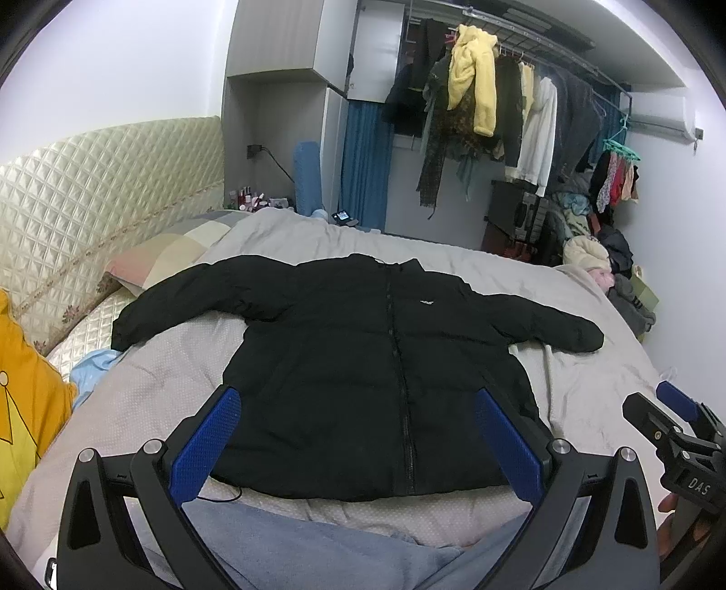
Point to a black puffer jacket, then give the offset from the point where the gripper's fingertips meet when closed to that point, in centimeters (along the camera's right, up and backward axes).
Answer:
[363,363], offset (1.3, -6.4, -35.4)

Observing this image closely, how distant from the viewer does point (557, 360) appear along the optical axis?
0.59m

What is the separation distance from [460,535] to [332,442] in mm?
248

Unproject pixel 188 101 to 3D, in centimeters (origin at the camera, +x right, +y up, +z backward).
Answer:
(-78.0, 95.2, -86.1)

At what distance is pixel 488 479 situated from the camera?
30.0 centimetres

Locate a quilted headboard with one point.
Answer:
(90, 204)

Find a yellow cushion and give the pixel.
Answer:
(23, 409)

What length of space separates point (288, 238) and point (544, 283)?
1.05 m

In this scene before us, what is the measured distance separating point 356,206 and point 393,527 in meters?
2.41

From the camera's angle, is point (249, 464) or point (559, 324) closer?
point (249, 464)

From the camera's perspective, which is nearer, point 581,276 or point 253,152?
point 581,276

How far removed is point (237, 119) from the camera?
1188mm

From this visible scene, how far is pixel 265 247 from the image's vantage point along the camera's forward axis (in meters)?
0.91

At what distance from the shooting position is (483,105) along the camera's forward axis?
104.8 centimetres

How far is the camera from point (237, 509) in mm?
257

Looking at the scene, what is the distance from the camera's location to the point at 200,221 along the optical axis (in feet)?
2.96

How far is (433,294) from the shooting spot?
733 mm

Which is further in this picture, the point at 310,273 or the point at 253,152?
the point at 253,152

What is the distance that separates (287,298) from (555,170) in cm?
178.3

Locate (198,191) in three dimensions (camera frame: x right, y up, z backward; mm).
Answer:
(-706, 517, -1035)
